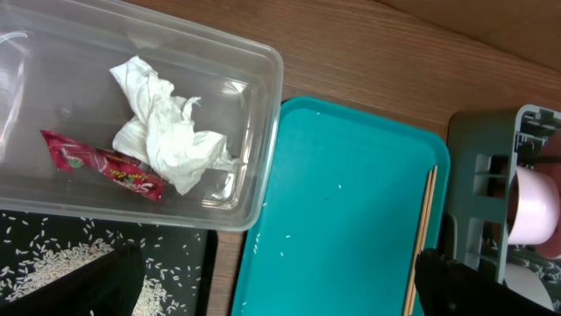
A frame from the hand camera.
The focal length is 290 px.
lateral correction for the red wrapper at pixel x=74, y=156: left
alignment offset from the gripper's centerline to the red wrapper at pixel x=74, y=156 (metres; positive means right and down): (-0.221, 0.058)
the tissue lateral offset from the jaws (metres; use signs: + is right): -0.133
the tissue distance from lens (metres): 0.300
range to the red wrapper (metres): 0.301
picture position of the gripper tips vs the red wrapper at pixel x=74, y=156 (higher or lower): lower
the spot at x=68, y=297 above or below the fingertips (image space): below
